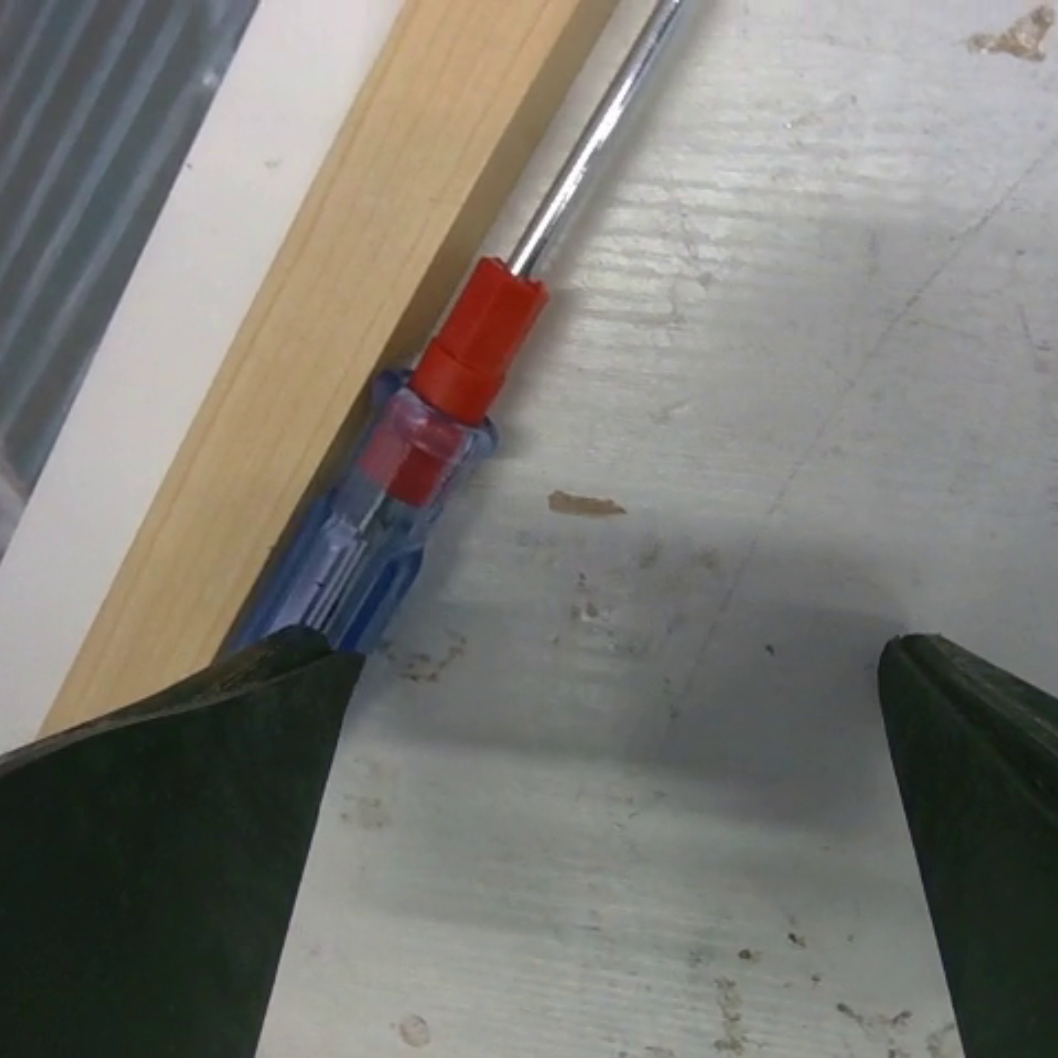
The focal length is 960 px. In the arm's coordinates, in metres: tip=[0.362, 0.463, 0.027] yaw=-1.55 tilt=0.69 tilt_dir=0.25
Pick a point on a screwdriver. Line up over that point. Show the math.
Screwdriver: at (344, 571)
Spot straight below the gripper: (620, 625)
Offset right in the picture ≈ -0.043 m
Offset up in the picture ≈ 0.010 m
Picture right, in the arm's axes = (cos(yaw), sin(yaw)) = (cos(-1.55), sin(-1.55)) = (0.021, -1.000)
Picture up, in the arm's axes = (-sin(yaw), cos(yaw)) = (1.000, 0.021)
Move = offset right · picture right + offset up · picture up = -0.043 · (0.021, -1.000) + 0.010 · (1.000, 0.021) = (0.009, 0.043) m
Goal = tip + move = (0.362, 0.463) + (0.009, 0.043) = (0.371, 0.506) m
Length of the move = √(0.009² + 0.043²) = 0.044 m
Lined up already (within 0.02 m)? 0.044 ≥ 0.02, so no
